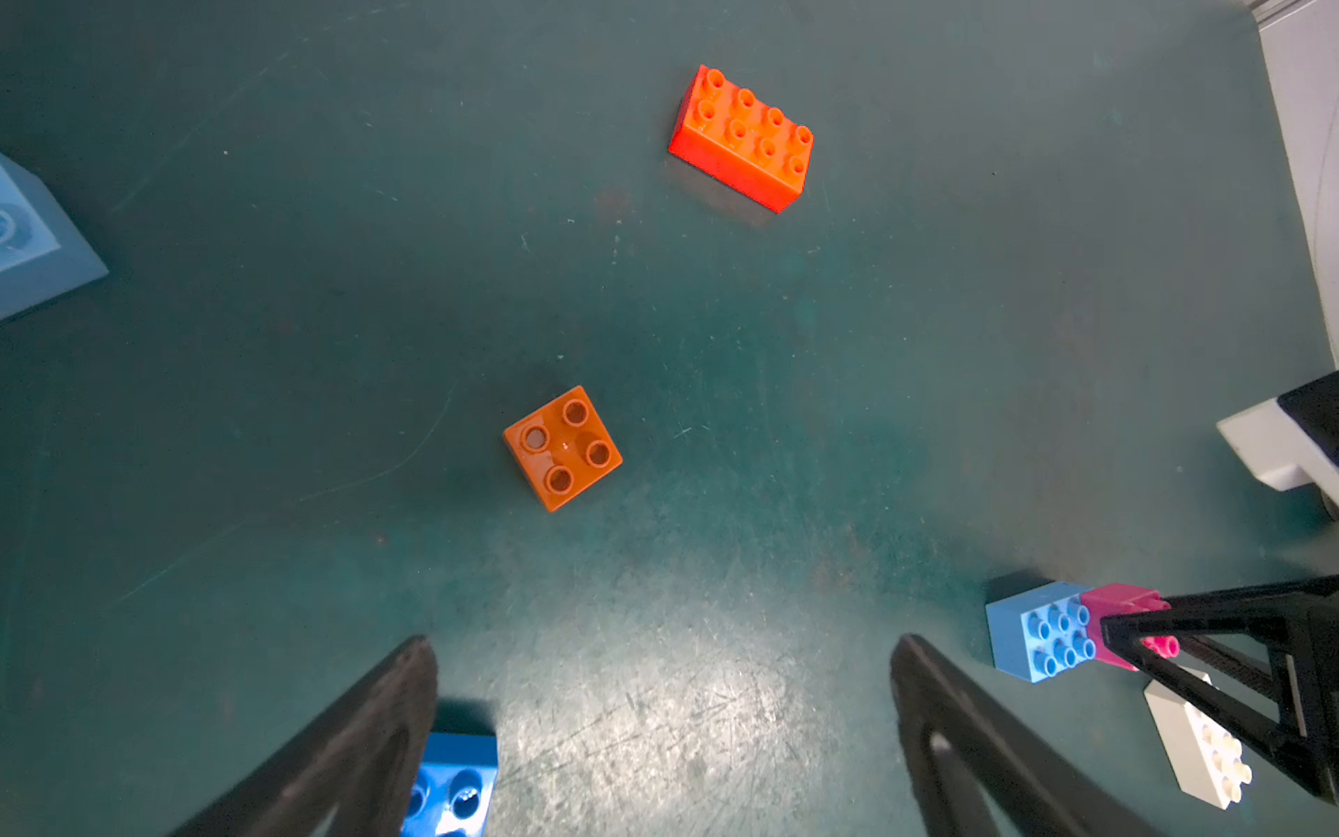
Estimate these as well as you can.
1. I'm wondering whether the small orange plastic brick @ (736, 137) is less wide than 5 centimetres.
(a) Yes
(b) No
(a) Yes
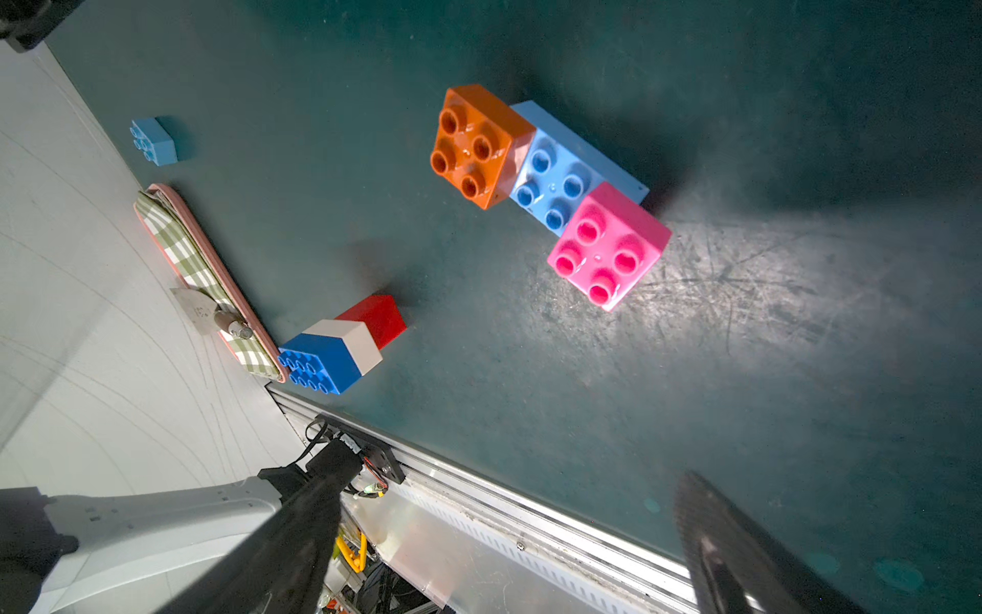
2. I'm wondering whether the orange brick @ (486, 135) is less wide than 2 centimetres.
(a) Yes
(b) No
(b) No
